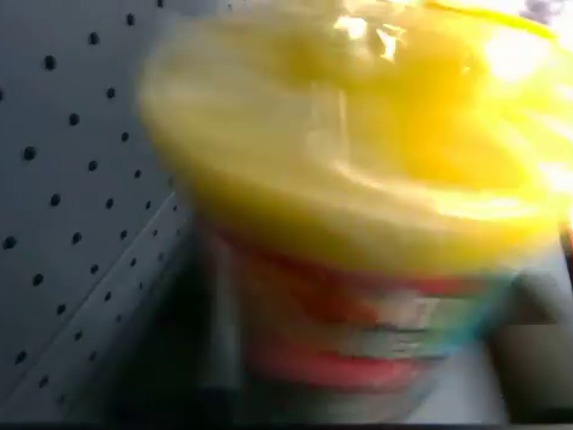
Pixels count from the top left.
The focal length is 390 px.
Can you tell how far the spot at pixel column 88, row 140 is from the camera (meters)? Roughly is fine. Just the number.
0.19
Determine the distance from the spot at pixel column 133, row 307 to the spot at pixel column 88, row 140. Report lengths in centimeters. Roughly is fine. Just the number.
12
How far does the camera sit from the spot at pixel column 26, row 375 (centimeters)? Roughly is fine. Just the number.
18
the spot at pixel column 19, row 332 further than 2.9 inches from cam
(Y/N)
Y
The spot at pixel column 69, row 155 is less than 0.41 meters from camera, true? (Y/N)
Y
